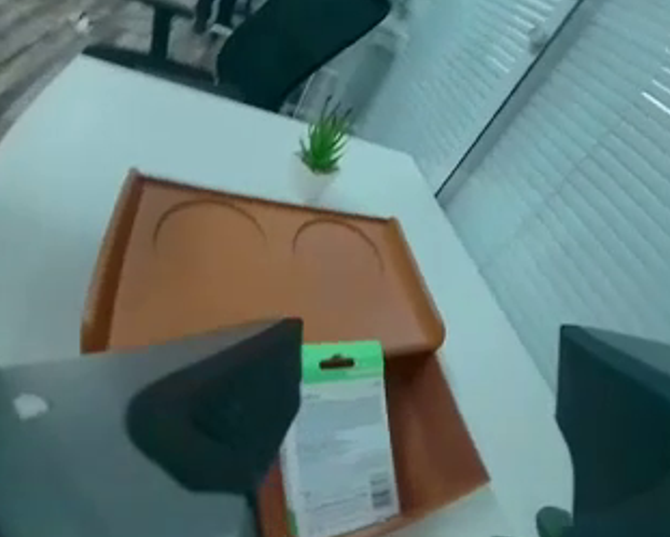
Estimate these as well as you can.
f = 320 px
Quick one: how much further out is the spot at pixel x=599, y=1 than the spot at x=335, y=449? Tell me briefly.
About 3.6 centimeters.
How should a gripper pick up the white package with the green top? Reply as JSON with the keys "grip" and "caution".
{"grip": "Close gently on its two opposite sides and lift straight up", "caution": "Don't squeeze hard enough to crush it, and avoid catching the brown edges around it"}
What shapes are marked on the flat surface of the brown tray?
Two curved, circular outlines
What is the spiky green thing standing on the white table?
It is a small plant in a white pot.
